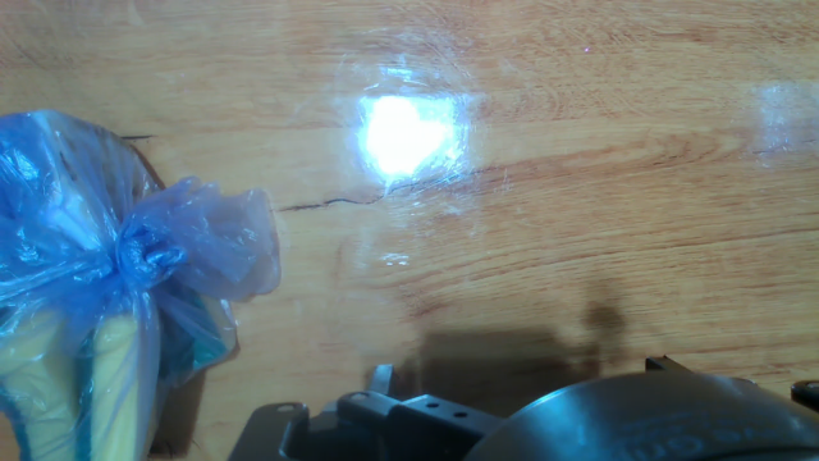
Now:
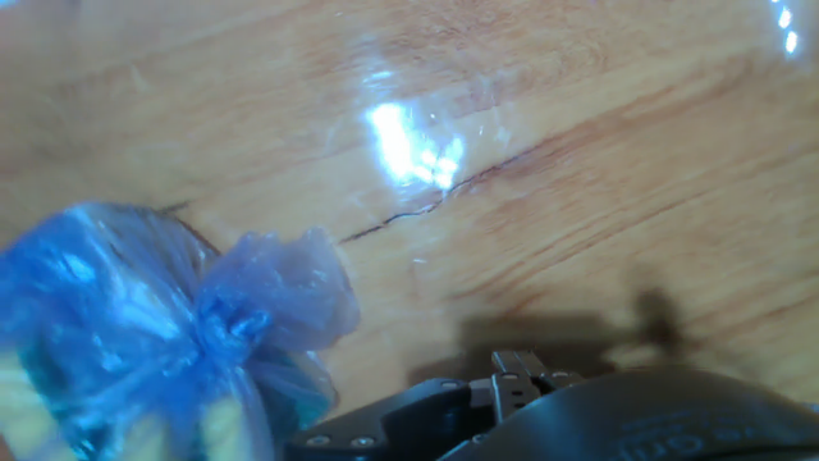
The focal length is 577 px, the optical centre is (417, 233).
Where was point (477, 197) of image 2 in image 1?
[416, 203]
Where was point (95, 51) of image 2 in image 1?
out of view
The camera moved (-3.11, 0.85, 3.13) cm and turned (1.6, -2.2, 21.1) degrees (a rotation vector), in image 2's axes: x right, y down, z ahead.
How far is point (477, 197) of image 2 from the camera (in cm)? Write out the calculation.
In image 1: (416, 203)
Lens distortion: small
Without the rotation = (416, 203) rotated by (-1.6, 2.2, -21.1) degrees = (430, 217)
Parallax in x = 430 − 477 = -47 px
Pixels from centre = 430 − 417 = 13 px
Depth = (focal length × move right − pixels from centre × move ahead) ÷ parallax = (577 × (-3.11) − 13 × 3.13) ÷ (-47) = (-1794.47 − 40.69) ÷ (-47) = -1835.16 ÷ (-47) = 39.0 cm
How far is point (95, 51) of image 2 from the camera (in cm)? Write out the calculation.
In image 1: out of view, so can't triangulate
Depth by eye ≈ 40.2 cm
